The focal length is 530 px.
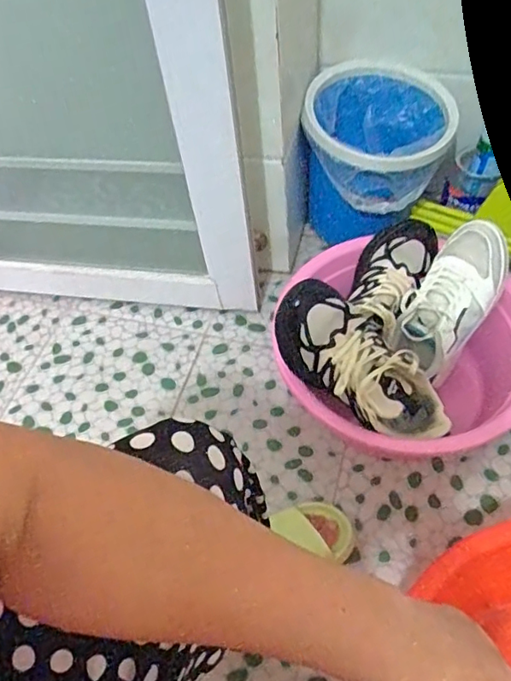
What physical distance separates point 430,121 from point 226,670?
3.196 feet

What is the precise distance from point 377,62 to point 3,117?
0.663 m

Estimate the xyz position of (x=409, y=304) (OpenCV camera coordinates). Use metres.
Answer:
(0.243, -0.057, 0.834)

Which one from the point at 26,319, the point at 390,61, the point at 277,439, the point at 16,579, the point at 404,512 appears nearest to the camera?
the point at 16,579

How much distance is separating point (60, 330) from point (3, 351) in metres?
0.115

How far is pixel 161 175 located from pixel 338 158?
305mm

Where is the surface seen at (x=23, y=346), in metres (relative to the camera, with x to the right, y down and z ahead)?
(-0.461, 0.013, 1.053)

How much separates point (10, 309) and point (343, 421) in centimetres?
76.6

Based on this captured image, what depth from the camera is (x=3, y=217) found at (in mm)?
964

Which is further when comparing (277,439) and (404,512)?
(277,439)

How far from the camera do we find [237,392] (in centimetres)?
94.6

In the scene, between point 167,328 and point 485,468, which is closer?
point 485,468

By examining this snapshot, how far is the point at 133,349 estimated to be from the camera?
1031 millimetres

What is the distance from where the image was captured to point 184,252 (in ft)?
3.139

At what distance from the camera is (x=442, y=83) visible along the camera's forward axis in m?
0.970

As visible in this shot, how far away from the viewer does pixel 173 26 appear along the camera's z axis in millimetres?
622

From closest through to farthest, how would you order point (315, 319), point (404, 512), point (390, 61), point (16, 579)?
point (16, 579)
point (315, 319)
point (404, 512)
point (390, 61)

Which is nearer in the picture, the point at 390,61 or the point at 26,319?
the point at 390,61

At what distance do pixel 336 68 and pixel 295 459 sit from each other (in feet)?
2.369

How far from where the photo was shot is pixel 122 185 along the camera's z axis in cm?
85.0

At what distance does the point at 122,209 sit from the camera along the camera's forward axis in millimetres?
898

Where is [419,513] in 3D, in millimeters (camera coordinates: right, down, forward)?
(246, 259, 794)

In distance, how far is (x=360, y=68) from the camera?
39.32 inches
